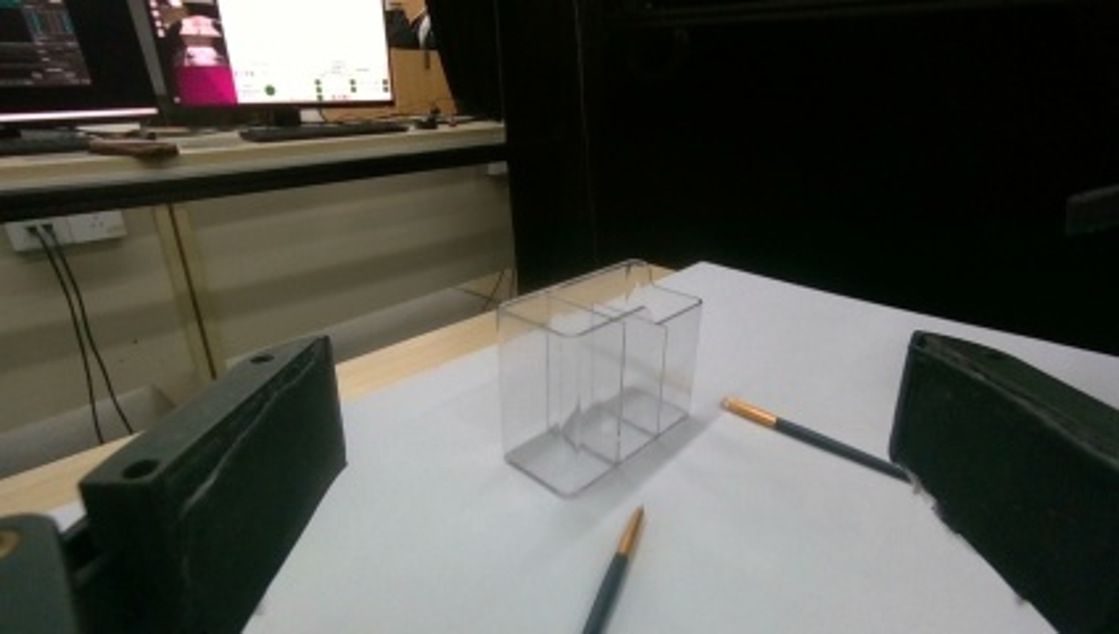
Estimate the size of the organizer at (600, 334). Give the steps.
Actual size ≈ 13.1 cm
Edges: (600, 270), (600, 476)
Size in pixels = 476 − 270 = 206 px
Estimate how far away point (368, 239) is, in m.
1.598
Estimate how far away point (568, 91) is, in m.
1.402
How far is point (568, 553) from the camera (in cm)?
28.1
